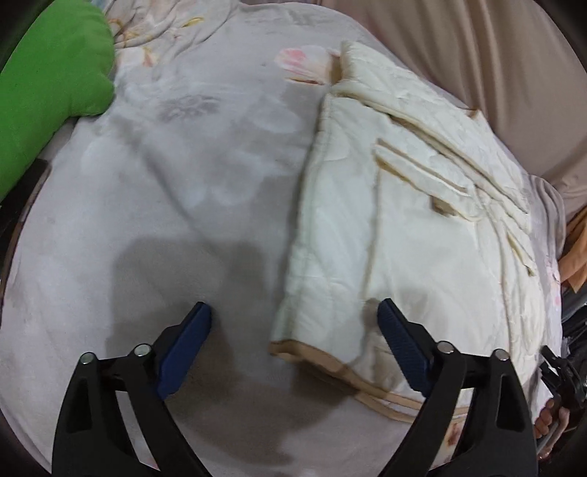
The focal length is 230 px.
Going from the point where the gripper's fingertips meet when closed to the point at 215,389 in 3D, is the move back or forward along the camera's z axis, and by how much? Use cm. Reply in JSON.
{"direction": "back", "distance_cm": 3.2}

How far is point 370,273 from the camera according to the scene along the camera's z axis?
0.139 metres

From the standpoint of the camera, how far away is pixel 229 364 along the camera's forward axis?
0.108 metres

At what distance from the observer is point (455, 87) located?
358 mm

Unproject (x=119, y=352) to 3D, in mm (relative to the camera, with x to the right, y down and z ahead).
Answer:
(-98, 64, 89)

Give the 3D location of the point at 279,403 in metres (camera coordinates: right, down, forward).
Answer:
(-0.007, 0.092, 0.104)

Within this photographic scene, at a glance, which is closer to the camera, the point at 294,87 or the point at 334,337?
the point at 334,337

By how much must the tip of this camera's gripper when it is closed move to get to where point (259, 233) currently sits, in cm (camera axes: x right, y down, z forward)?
(-2.1, -3.9, 2.0)

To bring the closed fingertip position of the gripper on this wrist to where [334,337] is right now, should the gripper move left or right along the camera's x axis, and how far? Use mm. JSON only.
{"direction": "right", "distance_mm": 23}

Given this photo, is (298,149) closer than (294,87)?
Yes

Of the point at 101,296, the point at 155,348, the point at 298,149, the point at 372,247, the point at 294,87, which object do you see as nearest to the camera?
the point at 155,348

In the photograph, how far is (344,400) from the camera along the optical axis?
11.2 centimetres

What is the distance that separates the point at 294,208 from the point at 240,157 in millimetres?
64

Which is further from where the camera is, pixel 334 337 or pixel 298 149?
pixel 298 149

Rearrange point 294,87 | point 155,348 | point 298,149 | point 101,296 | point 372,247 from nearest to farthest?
point 155,348 < point 101,296 < point 372,247 < point 298,149 < point 294,87

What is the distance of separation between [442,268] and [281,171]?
160 millimetres

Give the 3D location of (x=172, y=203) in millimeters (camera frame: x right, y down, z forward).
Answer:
(-83, -26, 141)

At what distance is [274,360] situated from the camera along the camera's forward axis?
116 millimetres

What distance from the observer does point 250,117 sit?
0.207 metres

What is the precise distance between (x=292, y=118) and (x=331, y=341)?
0.214 metres

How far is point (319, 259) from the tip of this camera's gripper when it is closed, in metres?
0.029

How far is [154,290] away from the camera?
11.3 centimetres

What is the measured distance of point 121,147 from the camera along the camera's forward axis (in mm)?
147

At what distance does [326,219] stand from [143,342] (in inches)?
5.35

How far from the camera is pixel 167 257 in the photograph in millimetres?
125

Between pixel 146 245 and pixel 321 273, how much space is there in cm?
11.1

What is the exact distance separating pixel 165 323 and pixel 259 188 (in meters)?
0.115
